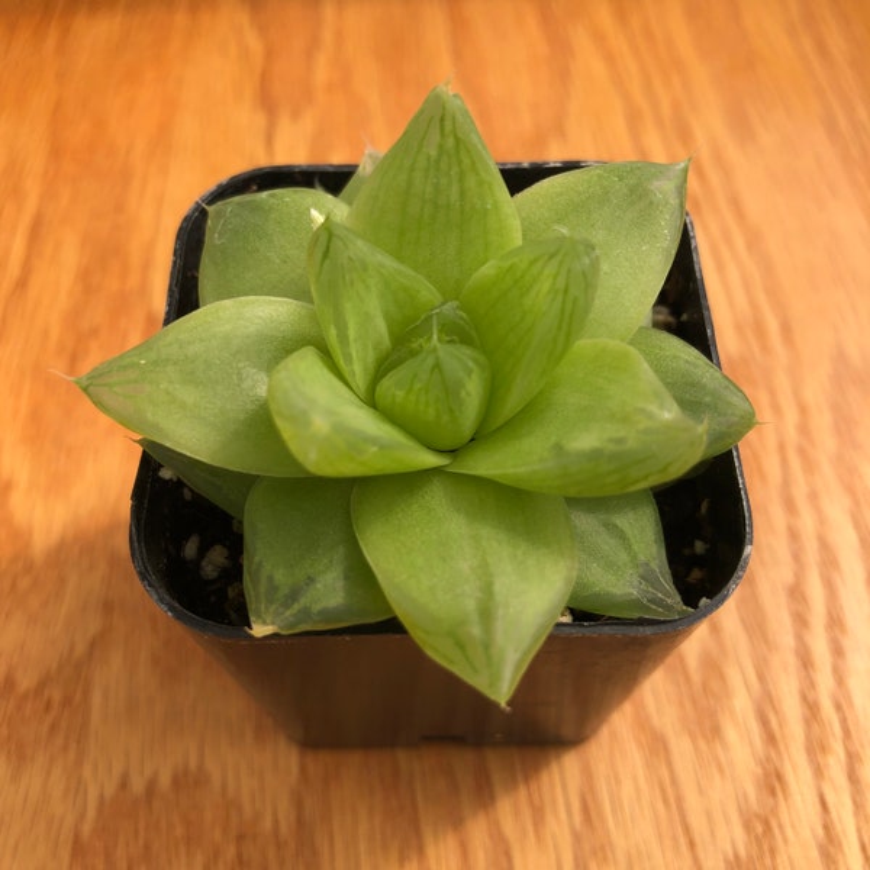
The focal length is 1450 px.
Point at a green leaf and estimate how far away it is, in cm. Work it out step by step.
Pixel: (590, 429)
Opposite edges: (448, 467), (680, 412)
Size in the image = √((680 − 448)² + (467 − 412)²) = 238 px
True size ≈ 2.2 cm
Distance from the camera = focal length × true size / size in the image = 1450 × 2.2 / 238 = 13.4 cm
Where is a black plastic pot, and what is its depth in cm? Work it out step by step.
Pixel: (383, 654)
Opposite edges: (131, 550), (727, 598)
Size in the image = √((727 − 131)² + (598 − 550)²) = 598 px
True size ≈ 6.7 cm
Distance from the camera = focal length × true size / size in the image = 1450 × 6.7 / 598 = 16.2 cm
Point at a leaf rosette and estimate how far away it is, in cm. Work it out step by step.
Pixel: (437, 395)
Opposite edges: (83, 377), (750, 418)
Size in the image = √((750 − 83)² + (418 − 377)²) = 668 px
True size ≈ 6.4 cm
Distance from the camera = focal length × true size / size in the image = 1450 × 6.4 / 668 = 13.9 cm
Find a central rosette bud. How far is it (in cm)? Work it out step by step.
Pixel: (435, 380)
Opposite edges: (429, 445), (444, 303)
Size in the image = √((444 − 429)² + (445 − 303)²) = 143 px
True size ≈ 1.3 cm
Distance from the camera = focal length × true size / size in the image = 1450 × 1.3 / 143 = 13.2 cm
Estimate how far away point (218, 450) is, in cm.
13.7
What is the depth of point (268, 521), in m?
0.14
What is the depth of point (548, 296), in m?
0.13
